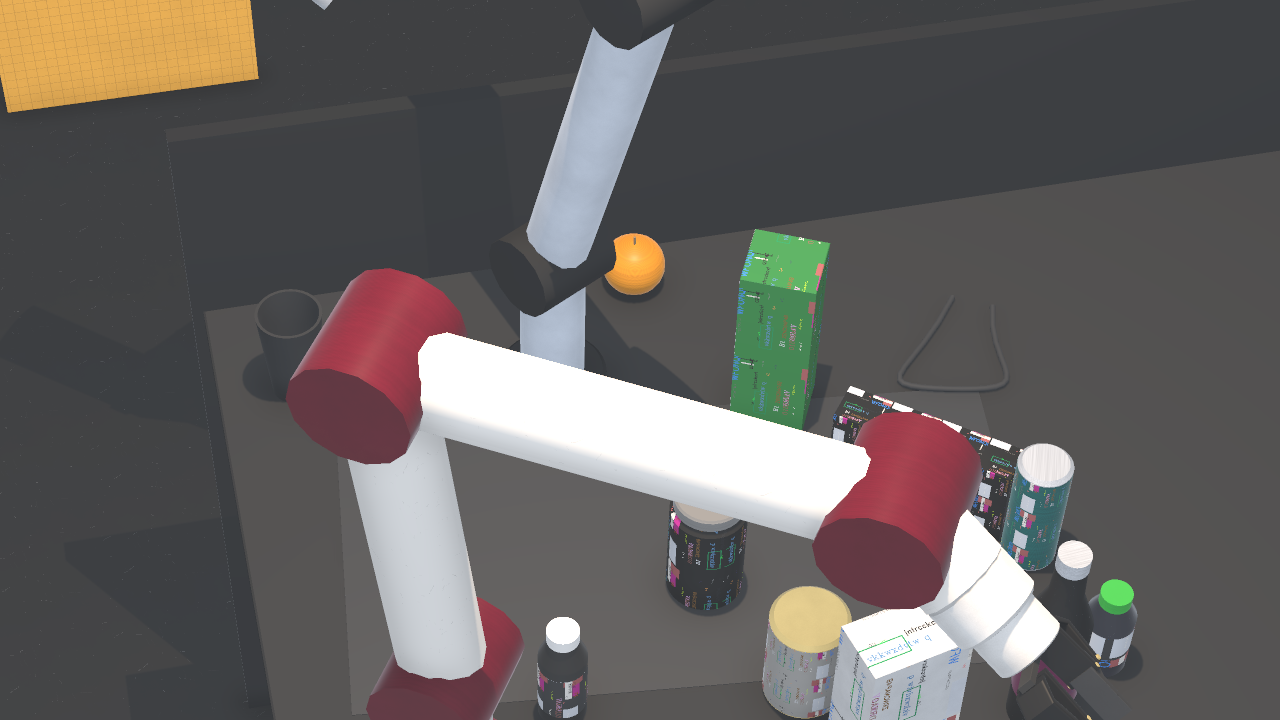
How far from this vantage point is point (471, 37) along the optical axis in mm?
4357

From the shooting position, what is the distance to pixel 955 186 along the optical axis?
119.86 inches

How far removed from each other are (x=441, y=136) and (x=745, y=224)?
39.5cm

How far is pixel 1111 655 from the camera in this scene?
8.070 feet

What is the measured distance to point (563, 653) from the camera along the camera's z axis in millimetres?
2361

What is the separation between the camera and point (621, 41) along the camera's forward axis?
218.5cm

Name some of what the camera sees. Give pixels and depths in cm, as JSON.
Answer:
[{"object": "cup", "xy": [287, 333], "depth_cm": 267.7}, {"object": "can", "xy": [803, 650], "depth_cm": 236.4}]

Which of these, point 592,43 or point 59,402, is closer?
point 592,43

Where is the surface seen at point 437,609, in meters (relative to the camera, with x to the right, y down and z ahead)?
(-0.162, 0.200, 2.139)

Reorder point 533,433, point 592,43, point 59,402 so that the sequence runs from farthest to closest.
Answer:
point 59,402 → point 592,43 → point 533,433

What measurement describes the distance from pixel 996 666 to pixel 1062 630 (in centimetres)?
7.8

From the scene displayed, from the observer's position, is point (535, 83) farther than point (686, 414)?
Yes

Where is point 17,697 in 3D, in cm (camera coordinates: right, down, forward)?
(-80.8, 43.8, 346.9)

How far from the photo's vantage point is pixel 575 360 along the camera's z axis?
8.648 feet

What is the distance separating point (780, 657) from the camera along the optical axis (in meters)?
2.388

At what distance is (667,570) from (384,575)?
0.460m

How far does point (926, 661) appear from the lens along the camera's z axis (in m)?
2.290

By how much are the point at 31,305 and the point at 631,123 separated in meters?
1.839
